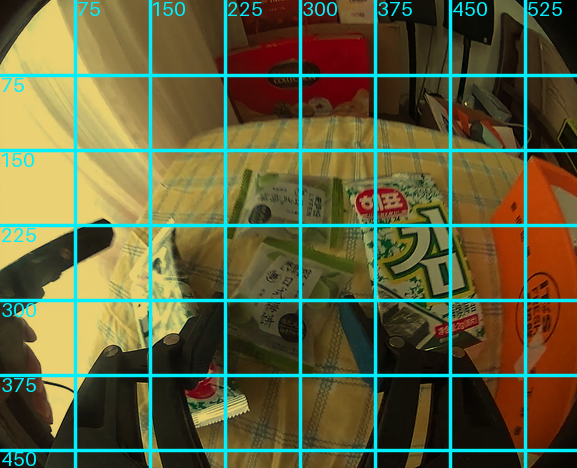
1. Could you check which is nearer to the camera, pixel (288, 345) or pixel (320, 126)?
pixel (288, 345)
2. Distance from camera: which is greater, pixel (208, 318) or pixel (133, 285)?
pixel (133, 285)
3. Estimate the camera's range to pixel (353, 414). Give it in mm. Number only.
90
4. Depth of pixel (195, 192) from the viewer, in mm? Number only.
213
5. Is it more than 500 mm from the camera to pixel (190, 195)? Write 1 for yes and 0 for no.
0
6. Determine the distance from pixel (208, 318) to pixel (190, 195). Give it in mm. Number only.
162
